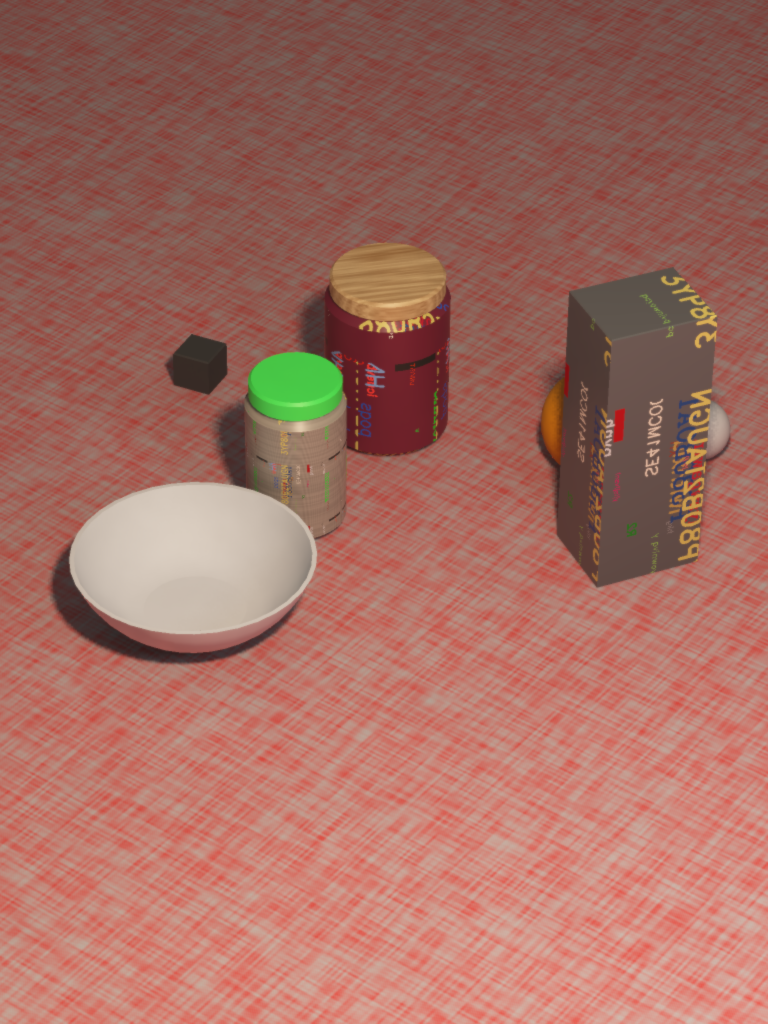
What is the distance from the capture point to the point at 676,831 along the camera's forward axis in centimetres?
201.4

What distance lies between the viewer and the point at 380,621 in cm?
217.2

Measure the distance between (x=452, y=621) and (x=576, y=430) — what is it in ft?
0.487

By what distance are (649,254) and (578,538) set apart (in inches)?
15.24

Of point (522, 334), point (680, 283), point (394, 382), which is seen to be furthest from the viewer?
point (522, 334)

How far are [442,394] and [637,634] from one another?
249 millimetres

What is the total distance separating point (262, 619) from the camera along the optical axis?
2098mm

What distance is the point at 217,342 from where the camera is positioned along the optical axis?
7.798 ft

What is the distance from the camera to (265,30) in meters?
2.798

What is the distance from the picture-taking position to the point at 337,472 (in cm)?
221.6

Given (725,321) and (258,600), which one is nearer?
(258,600)

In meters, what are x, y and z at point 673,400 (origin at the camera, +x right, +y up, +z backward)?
(0.185, 0.071, -2.132)

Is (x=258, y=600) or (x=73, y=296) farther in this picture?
(x=73, y=296)

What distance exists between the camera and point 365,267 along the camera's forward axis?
2.275 m

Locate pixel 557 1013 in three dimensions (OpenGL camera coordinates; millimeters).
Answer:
(99, -285, -1892)

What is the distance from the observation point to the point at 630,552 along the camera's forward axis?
2.195 meters

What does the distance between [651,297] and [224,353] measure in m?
0.384

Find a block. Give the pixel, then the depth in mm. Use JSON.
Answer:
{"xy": [200, 364], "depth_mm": 2360}

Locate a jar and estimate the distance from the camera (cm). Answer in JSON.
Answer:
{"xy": [298, 437], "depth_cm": 218.0}
